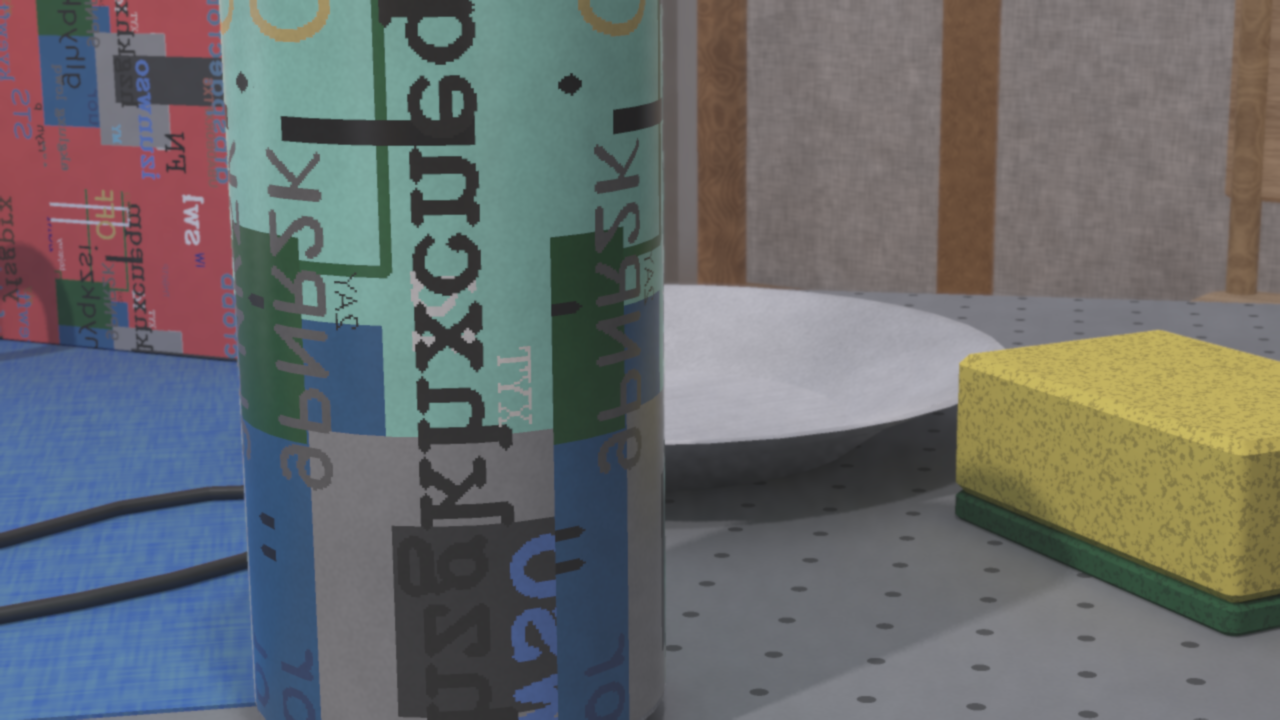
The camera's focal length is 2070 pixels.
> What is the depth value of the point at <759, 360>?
The camera is 55.8 cm from the point at <759, 360>.
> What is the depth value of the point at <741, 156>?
The camera is 375.1 cm from the point at <741, 156>.
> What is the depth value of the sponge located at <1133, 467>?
The camera is 38.7 cm from the sponge located at <1133, 467>.
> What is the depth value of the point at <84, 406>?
The camera is 54.2 cm from the point at <84, 406>.
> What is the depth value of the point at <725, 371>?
The camera is 55.7 cm from the point at <725, 371>.
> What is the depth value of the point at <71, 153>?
The camera is 60.0 cm from the point at <71, 153>.
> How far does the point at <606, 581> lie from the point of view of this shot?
Approximately 30.9 cm.
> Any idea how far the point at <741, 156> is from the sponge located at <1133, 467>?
About 338.8 cm apart.
